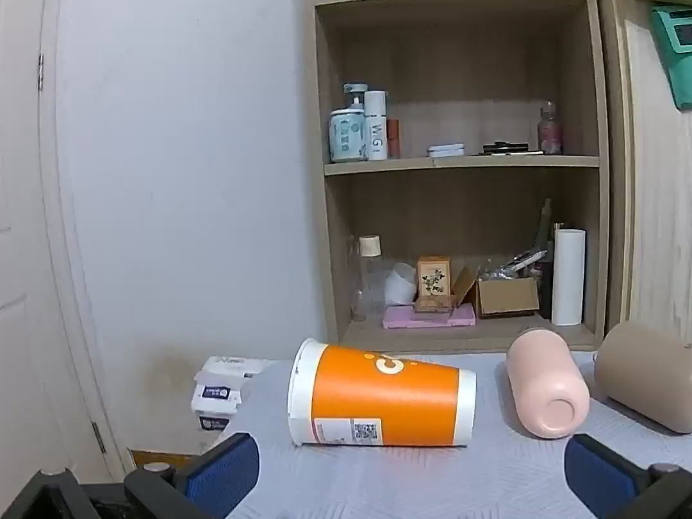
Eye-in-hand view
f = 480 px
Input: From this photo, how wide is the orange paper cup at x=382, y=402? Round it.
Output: 7 centimeters
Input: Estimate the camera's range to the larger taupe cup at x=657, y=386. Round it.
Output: The larger taupe cup at x=657, y=386 sits about 35 centimeters away.
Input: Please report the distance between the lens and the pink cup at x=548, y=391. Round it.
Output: I'd say 36 centimeters.
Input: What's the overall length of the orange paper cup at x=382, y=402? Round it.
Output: close to 14 centimeters
